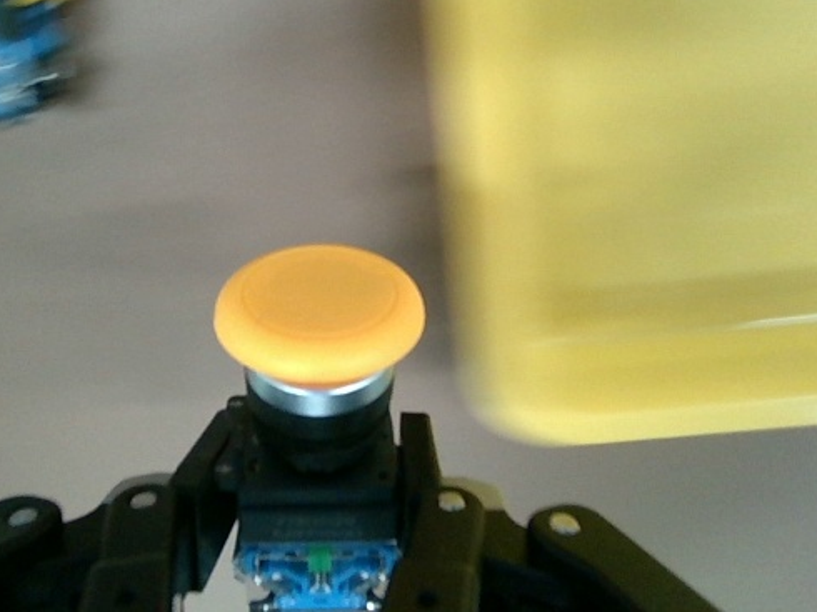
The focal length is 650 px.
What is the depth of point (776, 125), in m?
0.208
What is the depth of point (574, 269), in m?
0.234
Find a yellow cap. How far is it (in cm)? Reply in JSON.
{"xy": [314, 316], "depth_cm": 12.0}
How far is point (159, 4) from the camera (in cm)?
19.6
